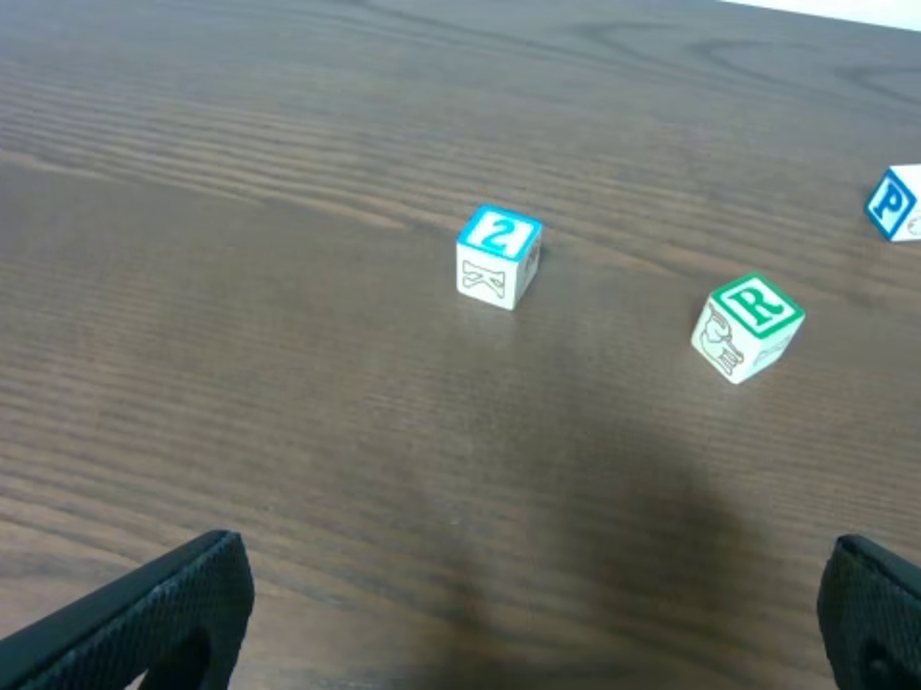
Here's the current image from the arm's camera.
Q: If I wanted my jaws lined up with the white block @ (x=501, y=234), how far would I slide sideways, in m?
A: 0.012 m left
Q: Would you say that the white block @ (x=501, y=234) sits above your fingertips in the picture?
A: yes
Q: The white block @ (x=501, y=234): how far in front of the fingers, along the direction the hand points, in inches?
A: ~7.4 in
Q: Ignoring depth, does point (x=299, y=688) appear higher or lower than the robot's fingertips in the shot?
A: lower
